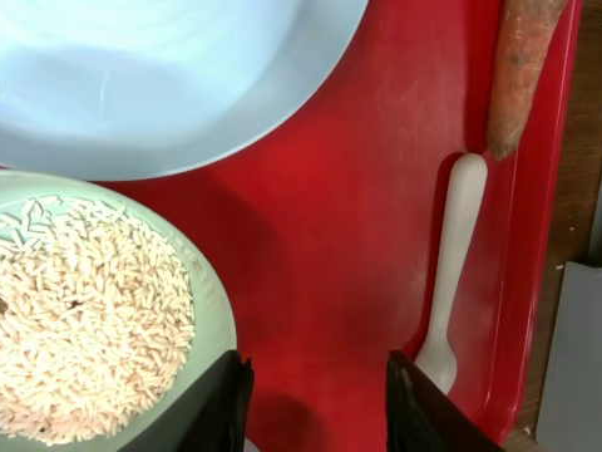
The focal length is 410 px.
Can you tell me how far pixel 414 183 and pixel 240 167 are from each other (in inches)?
3.39

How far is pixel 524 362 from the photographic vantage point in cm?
24.5

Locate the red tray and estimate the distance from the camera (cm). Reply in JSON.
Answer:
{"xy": [343, 251], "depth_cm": 19.6}

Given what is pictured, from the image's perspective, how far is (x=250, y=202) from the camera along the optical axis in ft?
0.57

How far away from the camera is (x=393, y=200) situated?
0.647ft

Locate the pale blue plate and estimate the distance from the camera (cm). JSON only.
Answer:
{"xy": [129, 75], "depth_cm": 14.5}

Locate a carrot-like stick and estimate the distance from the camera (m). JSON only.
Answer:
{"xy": [524, 63], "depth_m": 0.178}

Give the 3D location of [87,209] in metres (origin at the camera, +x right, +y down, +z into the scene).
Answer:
(-0.078, -0.006, 0.152)

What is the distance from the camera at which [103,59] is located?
0.14m

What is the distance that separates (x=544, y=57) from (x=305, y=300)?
0.16 meters

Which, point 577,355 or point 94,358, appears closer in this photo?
point 94,358

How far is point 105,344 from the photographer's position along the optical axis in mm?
154

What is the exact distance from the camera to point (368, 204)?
19.3 centimetres

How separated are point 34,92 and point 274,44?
0.08 metres

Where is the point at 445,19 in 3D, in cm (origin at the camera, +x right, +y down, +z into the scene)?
(6.5, -9.2, 17.9)

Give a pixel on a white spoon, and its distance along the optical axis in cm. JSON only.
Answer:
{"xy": [455, 251], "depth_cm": 21.3}

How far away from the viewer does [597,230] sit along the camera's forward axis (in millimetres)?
251

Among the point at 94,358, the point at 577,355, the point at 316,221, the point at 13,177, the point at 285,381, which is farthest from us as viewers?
the point at 577,355

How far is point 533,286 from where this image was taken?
0.23 metres

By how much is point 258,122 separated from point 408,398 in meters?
0.11

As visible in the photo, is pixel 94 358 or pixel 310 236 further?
pixel 310 236
